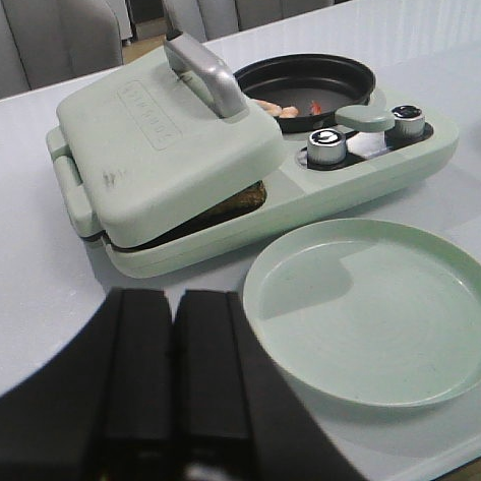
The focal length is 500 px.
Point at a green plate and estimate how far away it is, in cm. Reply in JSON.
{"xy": [379, 313], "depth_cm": 38.3}
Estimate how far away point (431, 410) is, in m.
0.323
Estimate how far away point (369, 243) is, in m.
0.442
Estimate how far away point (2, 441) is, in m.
0.063
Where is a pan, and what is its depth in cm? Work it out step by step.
Pixel: (320, 83)
Endpoints: (262, 99), (374, 79)
Apparent size = √((374 - 262)² + (99 - 79)²) = 114 px
Physical size ≈ 12.3 cm
Depth = focal length · physical size / apparent size = 500 · 12.3 / 114 = 53.9 cm
